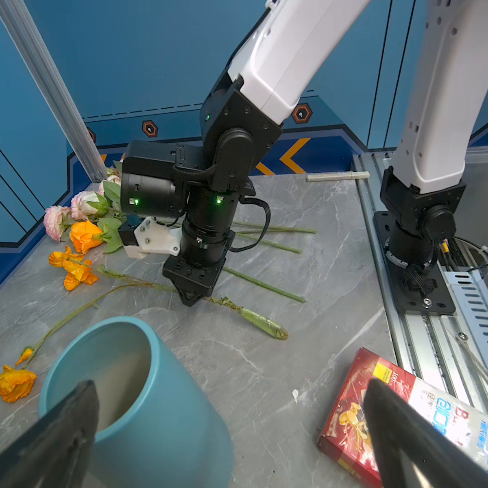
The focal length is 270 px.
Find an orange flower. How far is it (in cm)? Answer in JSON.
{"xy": [15, 382], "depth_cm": 37.2}
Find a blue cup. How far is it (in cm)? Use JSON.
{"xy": [161, 436], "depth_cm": 16.4}
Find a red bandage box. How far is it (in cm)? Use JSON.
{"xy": [470, 429], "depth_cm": 25.0}
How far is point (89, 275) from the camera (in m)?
0.523
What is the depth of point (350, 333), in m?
0.373
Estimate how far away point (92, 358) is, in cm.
19.0
